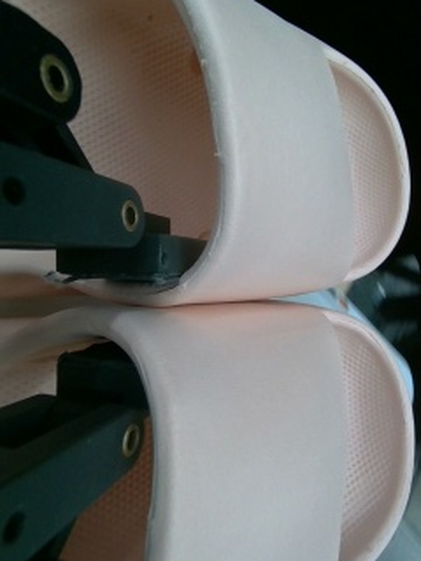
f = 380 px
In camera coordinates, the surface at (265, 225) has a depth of 3.4 inches.
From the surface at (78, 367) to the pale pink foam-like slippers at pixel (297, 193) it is 2.5 inches.
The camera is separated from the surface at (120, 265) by 3.1 inches.
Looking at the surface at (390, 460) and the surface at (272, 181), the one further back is the surface at (390, 460).
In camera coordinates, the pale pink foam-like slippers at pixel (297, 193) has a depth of 3.5 inches.
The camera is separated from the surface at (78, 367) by 3.1 inches.
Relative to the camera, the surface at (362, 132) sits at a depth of 6.8 inches.
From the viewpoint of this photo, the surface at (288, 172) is 3.4 inches away.
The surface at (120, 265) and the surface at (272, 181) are 1.5 inches apart.
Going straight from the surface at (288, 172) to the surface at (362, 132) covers 4.3 inches.
